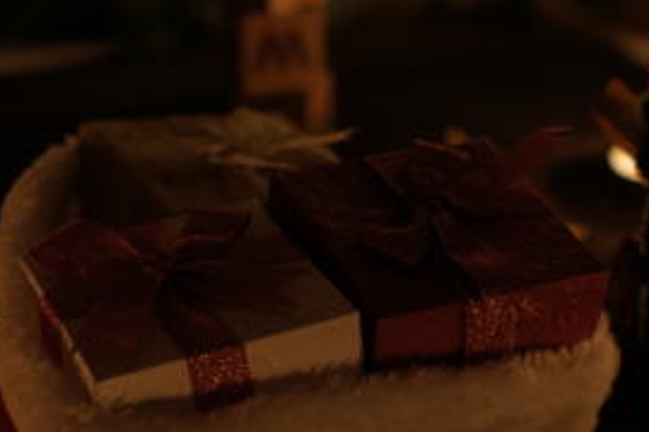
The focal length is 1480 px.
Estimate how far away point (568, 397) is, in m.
0.476
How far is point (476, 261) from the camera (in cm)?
45.8
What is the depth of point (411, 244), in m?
0.463
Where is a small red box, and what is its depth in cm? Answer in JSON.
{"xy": [428, 285], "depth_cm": 45.7}
